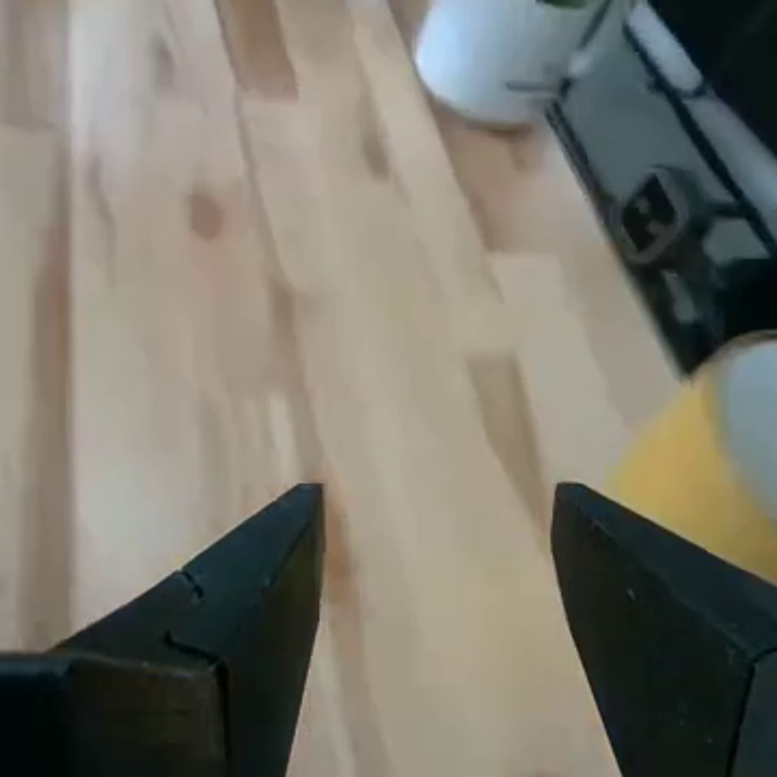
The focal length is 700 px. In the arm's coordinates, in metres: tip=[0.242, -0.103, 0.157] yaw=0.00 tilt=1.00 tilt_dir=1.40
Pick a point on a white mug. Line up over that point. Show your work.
White mug: pixel (501, 46)
Spot straight below the gripper: (289, 728)
Offset right in the image ≈ 0.087 m
Offset up in the image ≈ 0.368 m
Image right, in the arm's axes = (cos(yaw), sin(yaw)) = (cos(0.00), sin(0.00)) = (1.000, 0.000)
Image up, in the arm's axes = (-sin(yaw), cos(yaw)) = (0.000, 1.000)
Move = offset right × image right + offset up × image up = 0.087 × (1.000, 0.000) + 0.368 × (0.000, 1.000) = (0.087, 0.368) m
Goal = tip + move = (0.242, -0.103) + (0.087, 0.368) = (0.329, 0.265) m
Length of the move = √(0.087² + 0.368²) = 0.378 m
Lined up already (within 0.02 m)? 0.378 ≥ 0.02, so no
